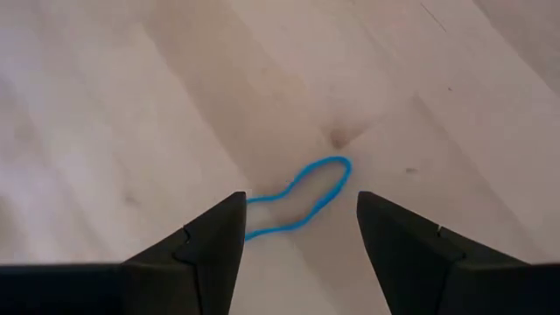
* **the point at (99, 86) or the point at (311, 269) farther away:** the point at (99, 86)
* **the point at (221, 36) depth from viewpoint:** 6.2 inches
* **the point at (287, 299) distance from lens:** 5.8 inches
